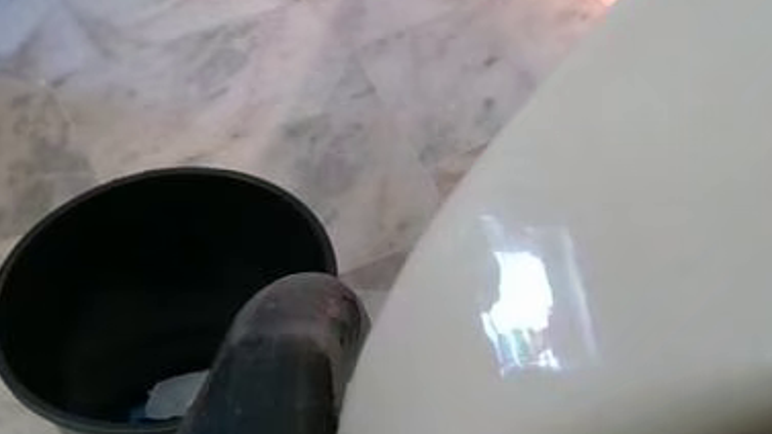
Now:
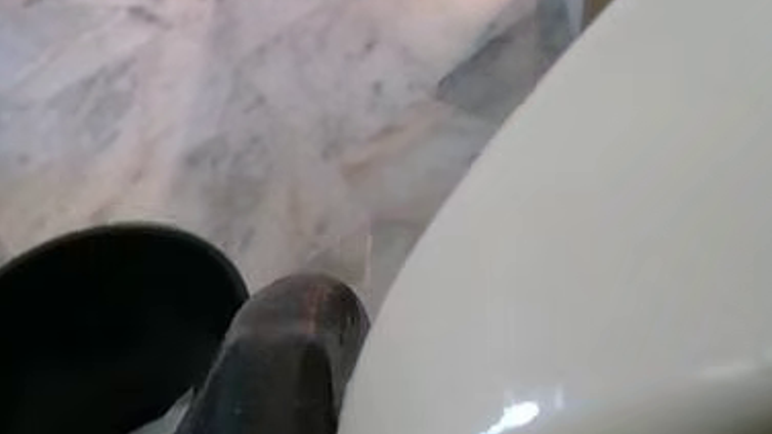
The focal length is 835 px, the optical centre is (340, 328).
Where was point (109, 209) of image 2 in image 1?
[202, 159]
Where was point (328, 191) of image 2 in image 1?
[418, 191]
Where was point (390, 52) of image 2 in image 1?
[508, 72]
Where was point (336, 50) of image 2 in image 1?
[455, 58]
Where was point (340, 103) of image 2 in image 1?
[449, 110]
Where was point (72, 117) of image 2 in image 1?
[185, 64]
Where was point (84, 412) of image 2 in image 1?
[141, 345]
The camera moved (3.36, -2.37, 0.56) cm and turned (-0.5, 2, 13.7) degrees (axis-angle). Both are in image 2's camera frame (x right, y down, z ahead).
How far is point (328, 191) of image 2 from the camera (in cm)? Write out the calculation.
In image 1: (418, 191)
Lens distortion: small
Corrected for the turn = (418, 191) rotated by (0.5, -2, -13.7) degrees = (354, 173)
Parallax in x = 354 − 328 = 26 px
Pixels from centre = 354 − 340 = 14 px
Depth = (focal length × move right − pixels from centre × move ahead) / parallax = (835 × 3.36 − 14 × 0.56) / 26 = (2805.6 − 7.84) / 26 = 2797.76 / 26 = 107.6 cm
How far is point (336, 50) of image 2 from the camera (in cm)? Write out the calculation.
In image 1: (455, 58)
Lens distortion: small
Corrected for the turn = (455, 58) rotated by (0.5, -2, -13.7) degrees = (358, 35)
Parallax in x = 358 − 336 = 22 px
Pixels from centre = 358 − 340 = 18 px
Depth = (focal length × move right − pixels from centre × move ahead) / parallax = (835 × 3.36 − 18 × 0.56) / 22 = (2805.6 − 10.08) / 22 = 2795.52 / 22 = 127.1 cm
